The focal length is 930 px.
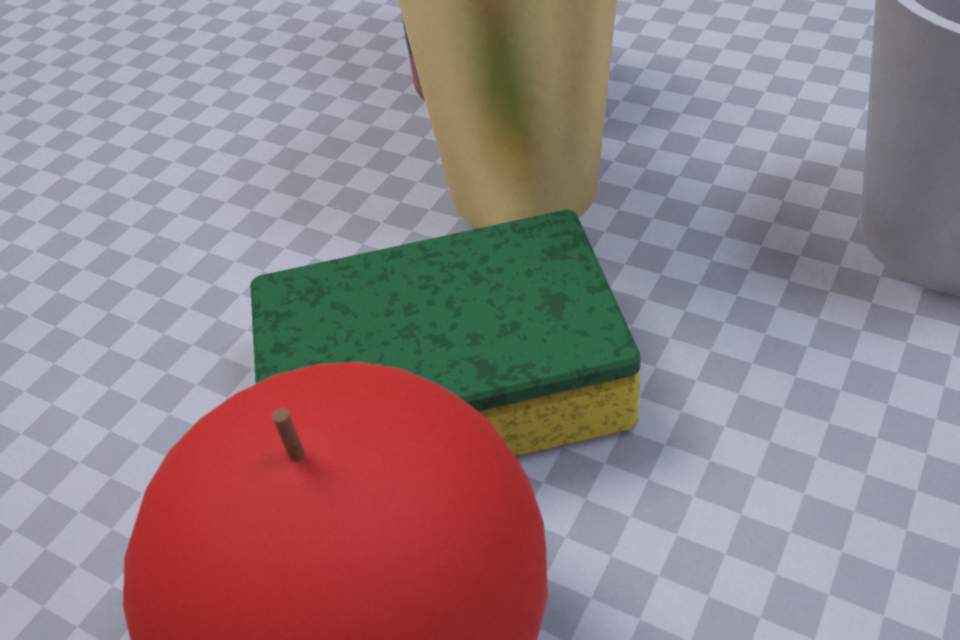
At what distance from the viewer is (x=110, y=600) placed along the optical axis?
0.204 metres

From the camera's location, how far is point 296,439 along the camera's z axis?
13.8 centimetres

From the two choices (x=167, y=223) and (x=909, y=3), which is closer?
(x=909, y=3)

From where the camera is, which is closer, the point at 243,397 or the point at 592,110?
the point at 243,397

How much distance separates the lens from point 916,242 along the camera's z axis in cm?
23.6

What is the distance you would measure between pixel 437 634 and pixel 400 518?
17mm

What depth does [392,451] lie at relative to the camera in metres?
0.143

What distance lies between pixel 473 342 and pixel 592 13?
8.6 centimetres

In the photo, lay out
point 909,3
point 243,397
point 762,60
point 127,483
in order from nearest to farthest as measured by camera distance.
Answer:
1. point 243,397
2. point 909,3
3. point 127,483
4. point 762,60

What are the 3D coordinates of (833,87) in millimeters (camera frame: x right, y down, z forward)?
(119, -78, 311)

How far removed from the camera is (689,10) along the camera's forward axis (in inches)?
14.00

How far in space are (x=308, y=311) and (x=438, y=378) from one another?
0.132 ft

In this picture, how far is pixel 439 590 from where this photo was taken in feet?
0.444

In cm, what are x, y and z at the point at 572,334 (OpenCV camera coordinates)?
(2.1, 0.3, 21.0)

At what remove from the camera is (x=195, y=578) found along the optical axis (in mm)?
135

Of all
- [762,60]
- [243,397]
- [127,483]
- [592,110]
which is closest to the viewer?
[243,397]

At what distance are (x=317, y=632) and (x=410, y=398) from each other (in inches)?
1.61

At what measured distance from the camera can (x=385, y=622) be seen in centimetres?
13.2

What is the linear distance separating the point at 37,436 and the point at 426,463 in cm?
14.3

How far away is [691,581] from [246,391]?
0.101m

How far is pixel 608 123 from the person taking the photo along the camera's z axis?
1.016ft

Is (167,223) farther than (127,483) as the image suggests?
Yes

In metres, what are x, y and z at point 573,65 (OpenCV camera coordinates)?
(0.024, -0.064, 0.233)
